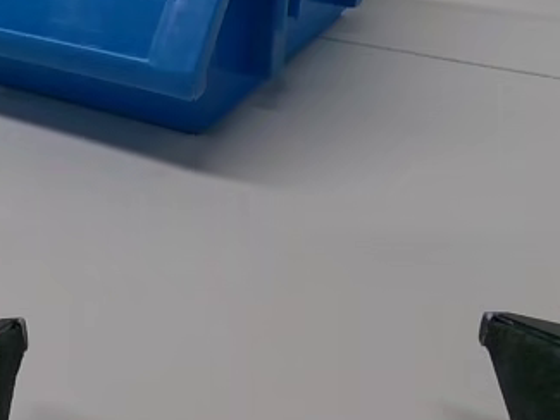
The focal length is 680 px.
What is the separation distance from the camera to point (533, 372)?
0.306 ft

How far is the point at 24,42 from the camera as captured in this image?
0.621ft

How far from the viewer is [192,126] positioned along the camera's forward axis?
0.211 meters

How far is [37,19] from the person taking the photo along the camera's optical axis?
0.190 meters

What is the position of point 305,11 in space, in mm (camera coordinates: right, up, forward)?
(8, 70, 251)

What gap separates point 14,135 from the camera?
209 millimetres

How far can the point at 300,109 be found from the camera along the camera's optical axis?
0.765 feet

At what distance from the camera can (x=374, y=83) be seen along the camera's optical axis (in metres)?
0.255

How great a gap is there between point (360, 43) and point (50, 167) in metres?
0.143

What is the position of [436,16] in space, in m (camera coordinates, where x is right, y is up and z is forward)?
(0.067, 0.084, 0.316)

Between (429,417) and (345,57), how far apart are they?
17.6cm

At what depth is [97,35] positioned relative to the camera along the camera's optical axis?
0.606 feet

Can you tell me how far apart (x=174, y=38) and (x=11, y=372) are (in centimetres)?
11.1

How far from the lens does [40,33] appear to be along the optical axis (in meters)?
0.189

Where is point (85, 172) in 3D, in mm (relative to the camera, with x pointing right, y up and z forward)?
(-57, 11, 196)
